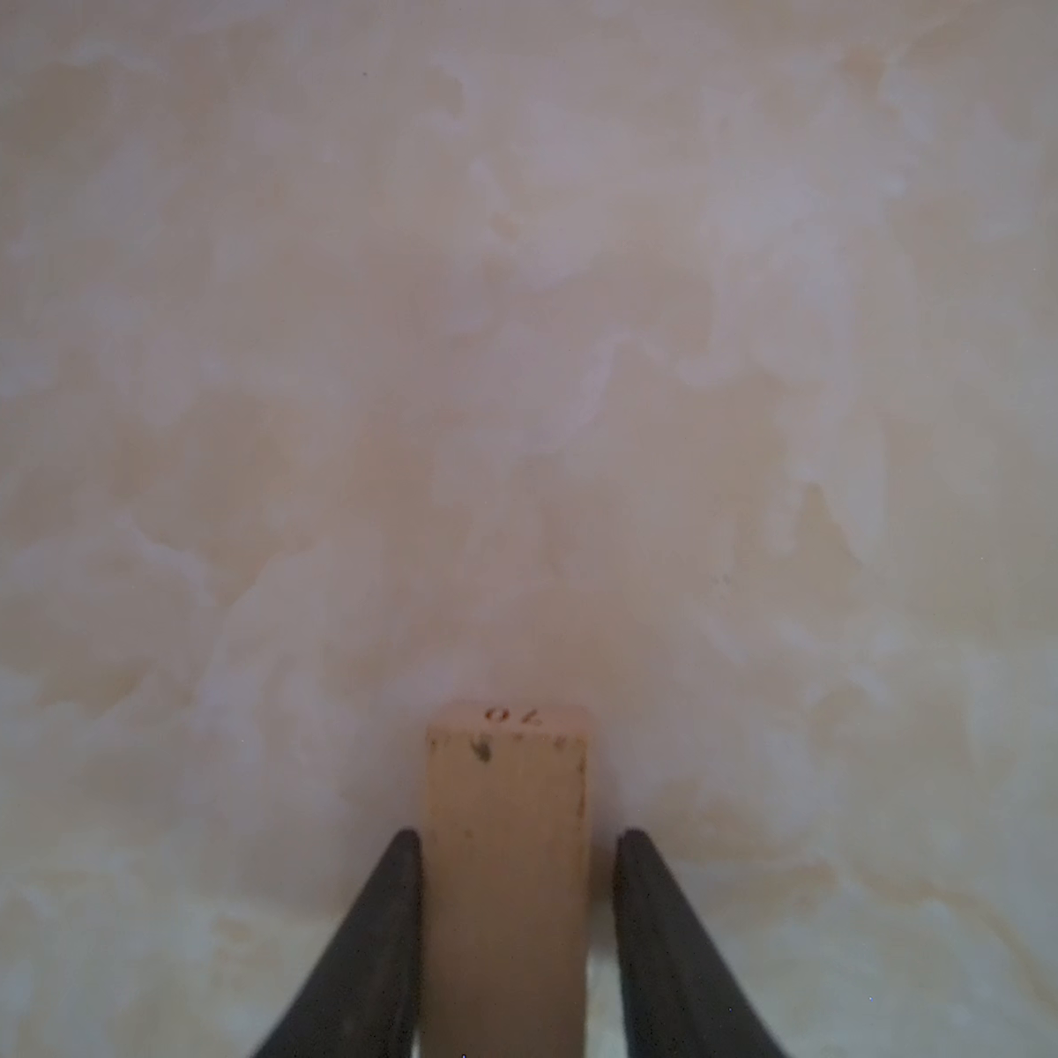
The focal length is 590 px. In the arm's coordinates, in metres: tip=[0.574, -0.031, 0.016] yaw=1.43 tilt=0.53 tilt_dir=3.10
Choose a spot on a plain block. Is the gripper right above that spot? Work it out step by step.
Plain block: pixel (508, 824)
Where the gripper would land: (521, 859)
Error right in the image ≈ -0.001 m
Error up in the image ≈ 0.012 m
Image right, in the arm's axes = (cos(yaw), sin(yaw)) = (cos(1.43), sin(1.43)) = (0.140, 0.990)
Image up, in the arm's axes = (-sin(yaw), cos(yaw)) = (-0.990, 0.140)
Move = error right × image right + error up × image up = -0.001 × (0.140, 0.990) + 0.012 × (-0.990, 0.140) = (-0.012, 0.001) m
New position = tip + move = (0.574, -0.031) + (-0.012, 0.001) = (0.562, -0.030) m
Distance to move = √((-0.012)² + 0.001²) = 0.012 m
Lined up (within 0.02 m)? 0.012 < 0.02, so yes
